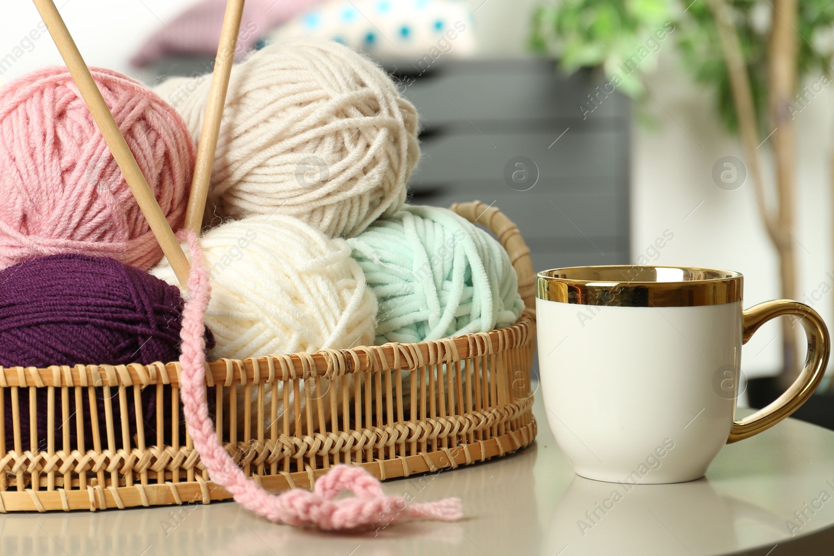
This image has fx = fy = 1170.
Please work out how wide the white yarn ball seen at x=308, y=137 is. -> About 86 millimetres.
width of the mint green yarn ball seen at x=436, y=276? -> About 89 millimetres.
How long is the gold mug rim seen at x=640, y=286, as best you can tell? -> About 86 millimetres.
Give me the longest visible dimension of the white yarn ball seen at x=308, y=137. -> About 130 millimetres.
Which object, the mint green yarn ball seen at x=436, y=276 or the blurred gray cabinet seen at x=509, y=131, has more distance to the camera? -> The blurred gray cabinet.
